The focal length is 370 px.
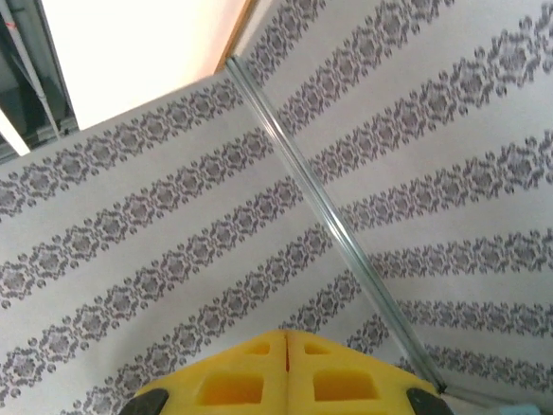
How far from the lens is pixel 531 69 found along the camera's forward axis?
43.7cm

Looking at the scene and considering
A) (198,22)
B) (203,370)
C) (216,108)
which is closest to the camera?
(203,370)

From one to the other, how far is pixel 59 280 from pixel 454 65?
734mm

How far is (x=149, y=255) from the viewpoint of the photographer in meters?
0.74

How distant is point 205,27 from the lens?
2.96 m

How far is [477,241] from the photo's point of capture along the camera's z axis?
0.63 meters

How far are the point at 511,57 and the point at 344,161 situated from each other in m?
0.38

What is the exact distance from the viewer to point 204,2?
103.06 inches

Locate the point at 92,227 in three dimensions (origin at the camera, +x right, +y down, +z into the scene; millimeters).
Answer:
(-348, 39, 706)

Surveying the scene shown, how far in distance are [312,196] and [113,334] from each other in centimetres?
51.1

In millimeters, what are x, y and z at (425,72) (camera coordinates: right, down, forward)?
(220, -199, 544)

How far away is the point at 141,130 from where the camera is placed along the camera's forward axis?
771mm

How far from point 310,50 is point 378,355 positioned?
0.71 metres

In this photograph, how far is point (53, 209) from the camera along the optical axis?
0.68m

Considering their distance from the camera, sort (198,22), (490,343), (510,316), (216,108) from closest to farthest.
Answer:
(510,316)
(490,343)
(216,108)
(198,22)

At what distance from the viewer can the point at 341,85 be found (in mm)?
684

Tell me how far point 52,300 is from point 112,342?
12.9cm

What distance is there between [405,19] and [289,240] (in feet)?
1.67

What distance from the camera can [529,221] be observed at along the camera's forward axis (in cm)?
53.5

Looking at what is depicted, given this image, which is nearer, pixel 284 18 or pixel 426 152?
pixel 426 152

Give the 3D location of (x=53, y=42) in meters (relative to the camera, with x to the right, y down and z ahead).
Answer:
(-1.239, -0.919, 2.072)

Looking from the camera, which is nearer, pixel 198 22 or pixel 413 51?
pixel 413 51

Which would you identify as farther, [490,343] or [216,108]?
[216,108]
